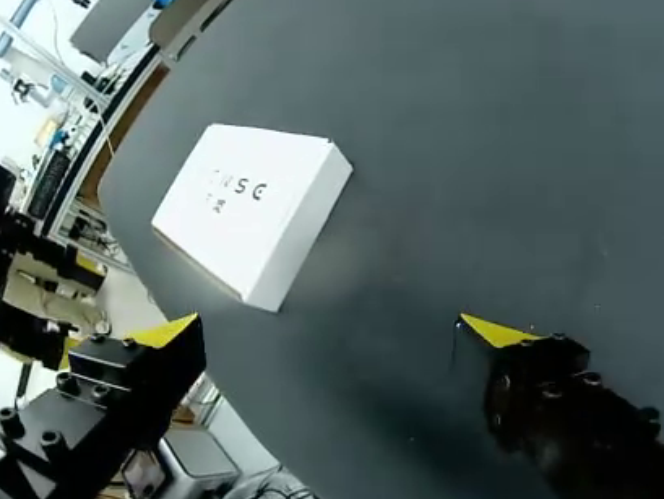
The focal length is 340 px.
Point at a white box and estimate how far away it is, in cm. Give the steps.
Pixel: (254, 194)
Edges: (209, 274), (285, 134)
Size in the image = √((285 - 209)² + (274 - 134)²) = 159 px
Actual size ≈ 13.3 cm
Distance = focal length · actual size / size in the image = 340 · 13.3 / 159 = 28.4 cm
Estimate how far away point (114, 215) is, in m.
0.533
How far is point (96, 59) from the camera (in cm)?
222.8
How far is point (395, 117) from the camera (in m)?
0.295
